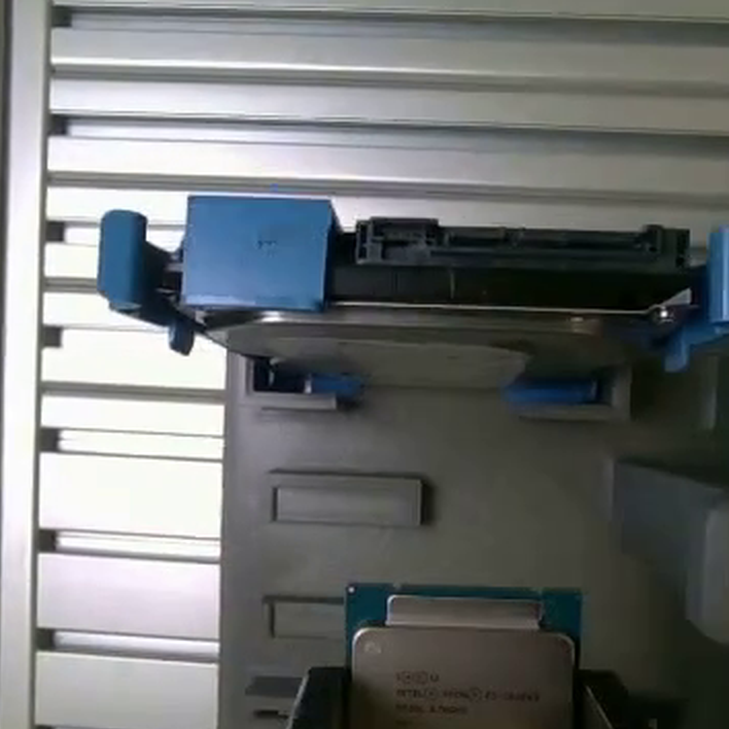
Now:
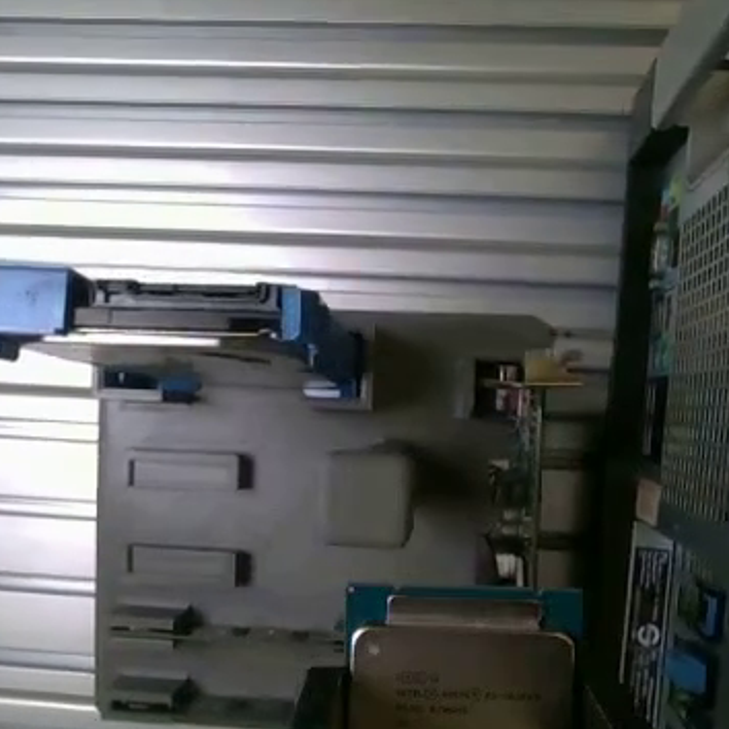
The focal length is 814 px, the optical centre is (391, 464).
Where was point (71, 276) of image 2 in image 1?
[331, 216]
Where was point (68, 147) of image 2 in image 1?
[181, 71]
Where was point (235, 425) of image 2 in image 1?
[414, 439]
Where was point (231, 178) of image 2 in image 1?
[401, 112]
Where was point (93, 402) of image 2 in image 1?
[218, 409]
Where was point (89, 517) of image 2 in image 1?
[207, 560]
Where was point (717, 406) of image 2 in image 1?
out of view
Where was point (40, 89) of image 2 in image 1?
out of view
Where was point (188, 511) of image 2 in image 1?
[347, 553]
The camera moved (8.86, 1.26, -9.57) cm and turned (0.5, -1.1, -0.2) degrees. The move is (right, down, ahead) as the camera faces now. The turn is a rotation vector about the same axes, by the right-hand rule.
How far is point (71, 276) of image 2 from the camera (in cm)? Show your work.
In image 1: (331, 216)
Lens distortion: small
Without the rotation = (331, 216) rotated by (-0.5, 1.1, 0.2) degrees = (348, 224)
Shift in x = 348 - 71 = 277 px
Pixels from centre = 348 - 391 = -43 px
Depth = (focal length × move right - pixels from centre × move ahead) / shift = (814 × 8.86 - (-43) × (-9.57)) / 277 = (7212.04 - 411.51) / 277 = 6800.53 / 277 = 24.6 cm
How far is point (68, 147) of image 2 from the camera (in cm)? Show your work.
In image 1: (181, 71)
Lens distortion: small
Without the rotation = (181, 71) rotated by (-0.5, 1.1, 0.2) degrees = (200, 81)
Shift in x = 200 - 68 = 132 px
Pixels from centre = 200 - 391 = -191 px
Depth = (focal length × move right - pixels from centre × move ahead) / shift = (814 × 8.86 - (-191) × (-9.57)) / 132 = (7212.04 - 1827.87) / 132 = 5384.17 / 132 = 40.8 cm
